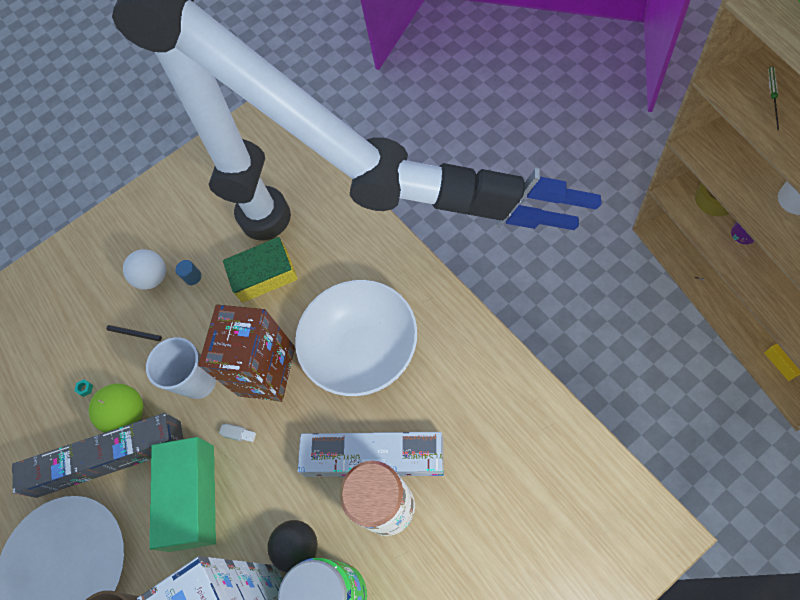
The ball @ column 291, row 544 or the cylinder @ column 188, row 272: which one is nearer the camera? the ball
From where this photo was taken, how far away is the bowl @ column 356, row 338? approx. 855 mm
The spot at column 177, row 270 or the box @ column 247, row 352, which one's closer? the box @ column 247, row 352
Tell me the distance from the viewpoint to the spot at column 136, row 469. approx. 823 mm
Tell me if the spot at column 316, row 126 is nearer to the camera than 2000 mm. Reply YES or NO. YES
